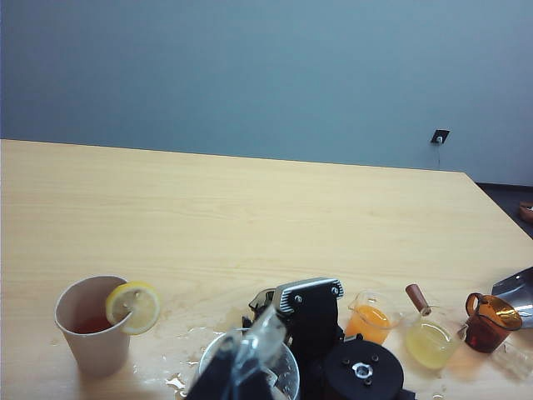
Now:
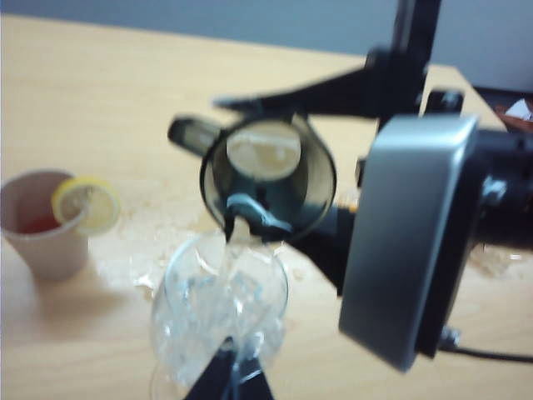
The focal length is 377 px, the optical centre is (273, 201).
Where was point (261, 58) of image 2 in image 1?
[284, 172]
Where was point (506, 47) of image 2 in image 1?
[521, 148]
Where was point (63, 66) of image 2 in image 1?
[119, 185]
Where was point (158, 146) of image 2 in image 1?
[194, 251]
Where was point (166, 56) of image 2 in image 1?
[204, 173]
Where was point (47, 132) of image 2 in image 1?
[101, 241]
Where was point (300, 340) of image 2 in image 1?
out of view
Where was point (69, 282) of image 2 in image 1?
[110, 378]
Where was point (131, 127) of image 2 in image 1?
[171, 236]
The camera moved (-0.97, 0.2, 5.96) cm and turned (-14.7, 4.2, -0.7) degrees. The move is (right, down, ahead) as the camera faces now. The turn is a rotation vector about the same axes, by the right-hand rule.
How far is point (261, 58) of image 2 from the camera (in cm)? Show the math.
Match in image 1: (284, 172)
Lens distortion: small
Without the rotation = (284, 172) rotated by (14.7, -4.2, 0.7) degrees = (257, 70)
Disparity in y = 70 - 58 = 12 px
Pixels from centre = 70 - 201 = -131 px
Depth = (focal length * move down - pixels from centre * move ahead) / disparity = (377 * 0.2 - (-131) * 5.96) / 12 = (75.4 - (-780.76)) / 12 = 856.16 / 12 = 71.3 cm
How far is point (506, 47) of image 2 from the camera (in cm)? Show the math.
Match in image 1: (521, 148)
Lens distortion: small
Without the rotation = (521, 148) rotated by (14.7, -4.2, 0.7) degrees = (500, 51)
Disparity in x = 500 - 506 = -6 px, too small to triangulate
Depth ≈ 230.3 cm
